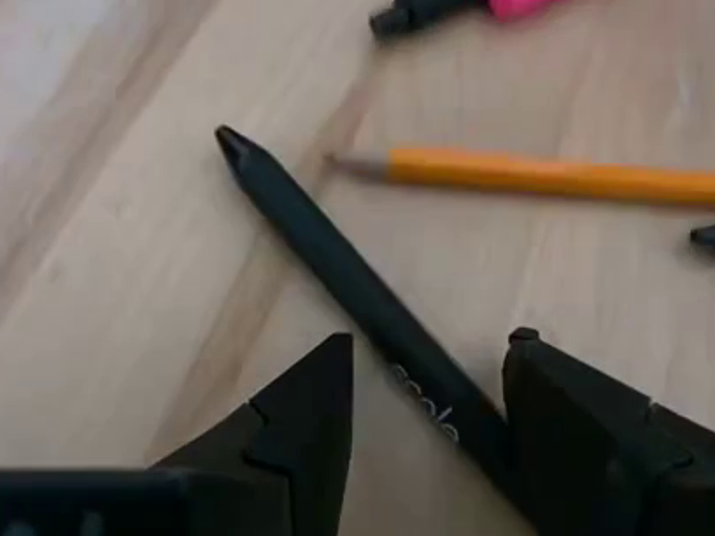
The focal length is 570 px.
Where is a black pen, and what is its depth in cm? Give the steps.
Pixel: (333, 281)
Edge pixels: (215, 133), (509, 462)
Apparent span = sqrt((509 - 215)**2 + (462 - 133)**2) = 441 px
Physical span ~ 9.0 cm
Distance from the camera = focal length * physical span / apparent span = 570 * 9.0 / 441 = 11.6 cm
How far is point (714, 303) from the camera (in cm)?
12.6
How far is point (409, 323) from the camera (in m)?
0.11
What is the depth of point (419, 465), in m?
0.11
